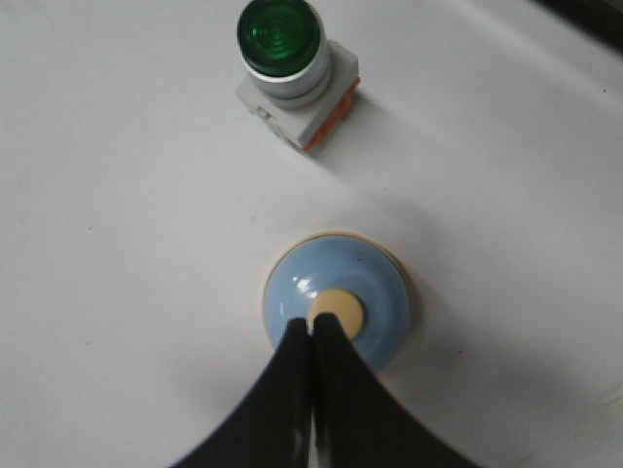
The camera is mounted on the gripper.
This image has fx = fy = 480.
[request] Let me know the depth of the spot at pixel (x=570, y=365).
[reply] 206 mm
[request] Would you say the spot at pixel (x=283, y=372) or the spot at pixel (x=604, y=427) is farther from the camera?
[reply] The spot at pixel (x=604, y=427)
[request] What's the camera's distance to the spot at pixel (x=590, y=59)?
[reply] 212 mm
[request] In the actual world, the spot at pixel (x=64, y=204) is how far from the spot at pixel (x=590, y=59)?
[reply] 244 mm
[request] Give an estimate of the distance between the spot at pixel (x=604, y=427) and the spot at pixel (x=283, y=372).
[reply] 185 mm
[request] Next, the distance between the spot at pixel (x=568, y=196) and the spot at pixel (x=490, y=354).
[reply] 76 mm
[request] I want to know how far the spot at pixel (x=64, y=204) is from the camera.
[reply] 223 mm
